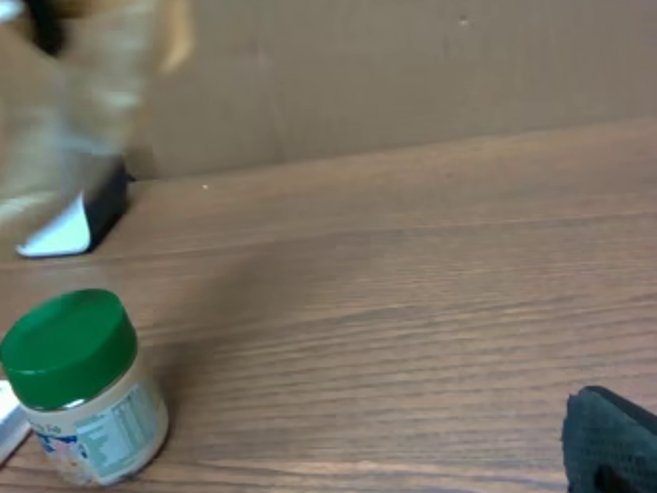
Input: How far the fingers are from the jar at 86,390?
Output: approx. 22.8 centimeters
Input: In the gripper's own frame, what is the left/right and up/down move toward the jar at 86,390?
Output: left 8.9 centimeters, down 14.0 centimeters
